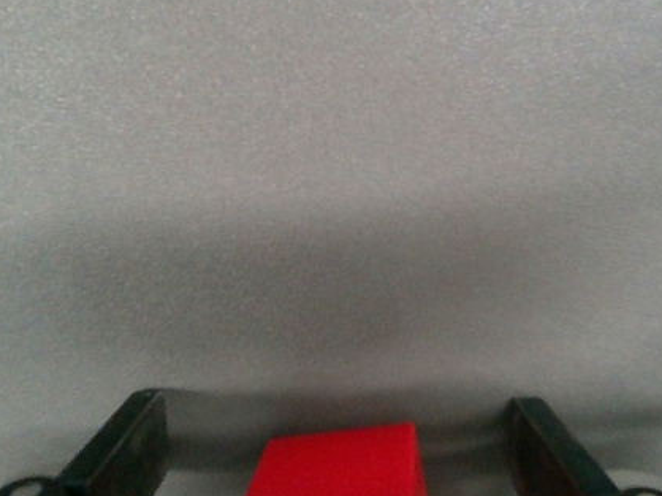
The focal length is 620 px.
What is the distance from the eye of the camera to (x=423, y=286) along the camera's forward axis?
0.133m

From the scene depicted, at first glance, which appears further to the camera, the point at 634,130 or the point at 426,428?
the point at 426,428

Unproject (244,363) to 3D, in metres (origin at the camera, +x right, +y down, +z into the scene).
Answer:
(-0.019, 0.026, 0.143)

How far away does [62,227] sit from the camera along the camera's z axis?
139 millimetres

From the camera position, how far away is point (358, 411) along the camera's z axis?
0.143 metres

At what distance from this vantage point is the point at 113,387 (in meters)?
0.148

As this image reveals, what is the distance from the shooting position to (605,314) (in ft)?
0.426

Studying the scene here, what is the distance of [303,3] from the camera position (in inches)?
4.76

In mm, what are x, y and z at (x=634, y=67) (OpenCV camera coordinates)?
(61, -36, 116)

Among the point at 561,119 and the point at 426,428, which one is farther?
the point at 426,428

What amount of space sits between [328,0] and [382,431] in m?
0.093

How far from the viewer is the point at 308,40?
0.402ft

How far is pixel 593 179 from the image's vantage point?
4.84 inches

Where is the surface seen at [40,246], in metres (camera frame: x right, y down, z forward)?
(-0.065, -0.001, 0.141)

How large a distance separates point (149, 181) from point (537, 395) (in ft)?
0.320

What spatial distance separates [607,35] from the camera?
0.115m

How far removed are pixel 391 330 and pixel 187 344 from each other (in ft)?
0.152

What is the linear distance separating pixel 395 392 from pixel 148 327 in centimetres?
5.8

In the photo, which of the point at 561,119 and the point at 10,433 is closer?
the point at 561,119

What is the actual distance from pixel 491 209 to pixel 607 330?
0.121ft

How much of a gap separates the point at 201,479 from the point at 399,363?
0.183ft
